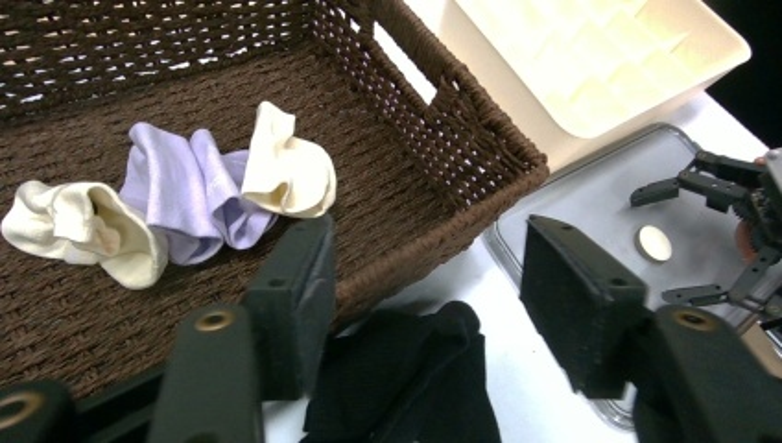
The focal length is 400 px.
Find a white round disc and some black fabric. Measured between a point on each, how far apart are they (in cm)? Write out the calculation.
White round disc: at (653, 242), depth: about 36.8 cm
Black fabric: at (401, 392), depth: about 25.2 cm
Offset in the image plane: about 25.3 cm
Depth offset = 36.8 - 25.2 = 11.6 cm
Total distance = sqrt(offset in the image plane^2 + depth offset^2) = sqrt(25.3^2 + 11.6^2) = 27.8 cm
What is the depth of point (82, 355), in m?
0.240
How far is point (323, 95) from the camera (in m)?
0.363
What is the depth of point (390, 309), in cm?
28.8
